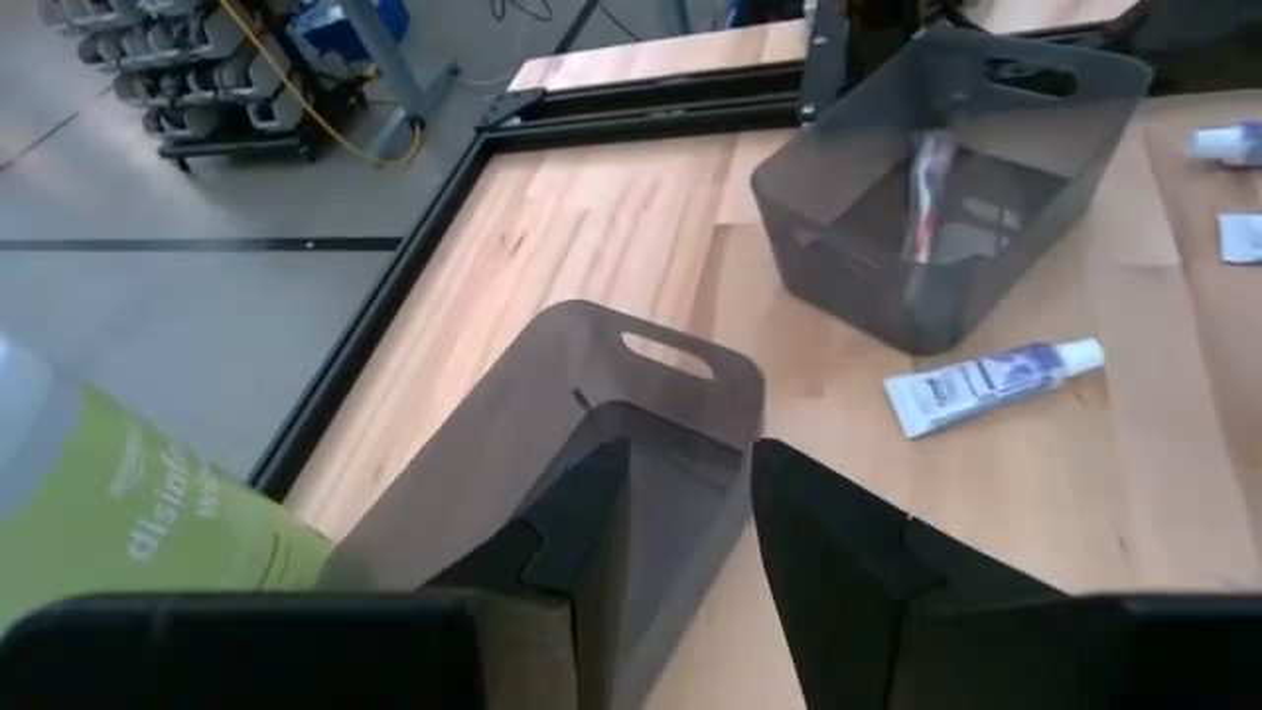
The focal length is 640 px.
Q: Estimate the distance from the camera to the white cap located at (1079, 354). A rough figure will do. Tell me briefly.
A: Depth: 32 cm.
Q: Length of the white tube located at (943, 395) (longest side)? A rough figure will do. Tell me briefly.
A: About 10 cm, I think.
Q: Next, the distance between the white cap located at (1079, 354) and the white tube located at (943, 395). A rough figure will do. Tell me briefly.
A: Estimated: 7 cm.
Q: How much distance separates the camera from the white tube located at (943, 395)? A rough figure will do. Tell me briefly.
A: I'd say 33 cm.
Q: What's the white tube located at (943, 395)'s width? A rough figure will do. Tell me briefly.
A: Approximately 3 cm.
